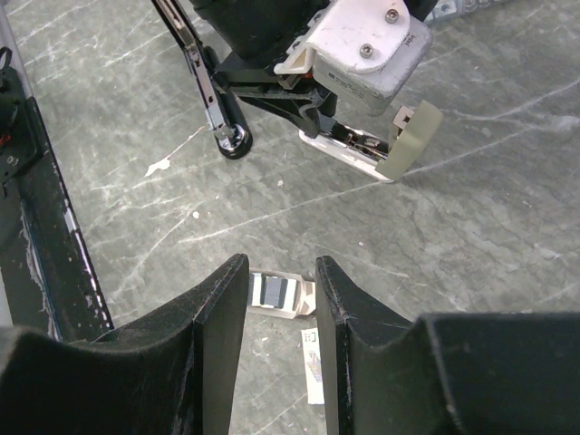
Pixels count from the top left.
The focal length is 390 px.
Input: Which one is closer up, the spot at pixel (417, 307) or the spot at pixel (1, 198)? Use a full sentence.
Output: Weighing the spot at pixel (417, 307) against the spot at pixel (1, 198) for camera distance, the nearer is the spot at pixel (417, 307).
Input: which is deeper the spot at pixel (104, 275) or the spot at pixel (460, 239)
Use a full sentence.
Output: As for the spot at pixel (104, 275) and the spot at pixel (460, 239), the farther away is the spot at pixel (104, 275).
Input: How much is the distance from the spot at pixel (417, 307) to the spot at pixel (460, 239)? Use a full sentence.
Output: A string stretched from the spot at pixel (417, 307) to the spot at pixel (460, 239) would measure 6.2 centimeters.
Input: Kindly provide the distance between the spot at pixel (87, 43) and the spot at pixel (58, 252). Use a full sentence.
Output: The distance from the spot at pixel (87, 43) to the spot at pixel (58, 252) is 30.5 centimeters.
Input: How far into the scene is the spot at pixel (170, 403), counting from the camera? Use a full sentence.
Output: The distance from the camera to the spot at pixel (170, 403) comes out to 6.1 centimeters.
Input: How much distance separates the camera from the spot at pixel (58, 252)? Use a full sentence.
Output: The spot at pixel (58, 252) has a depth from the camera of 45.8 centimeters.
